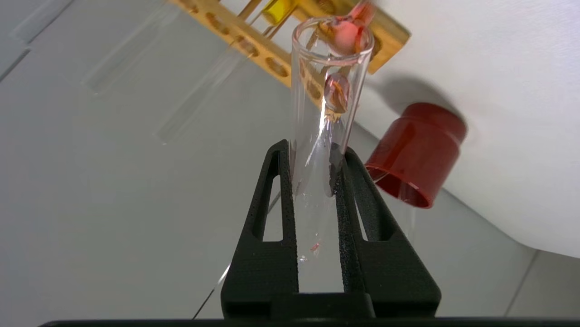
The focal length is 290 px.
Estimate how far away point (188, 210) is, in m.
0.427
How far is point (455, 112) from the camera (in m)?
0.293
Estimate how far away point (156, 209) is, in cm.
42.1
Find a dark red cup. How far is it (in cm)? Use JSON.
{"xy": [417, 155], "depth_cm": 28.5}
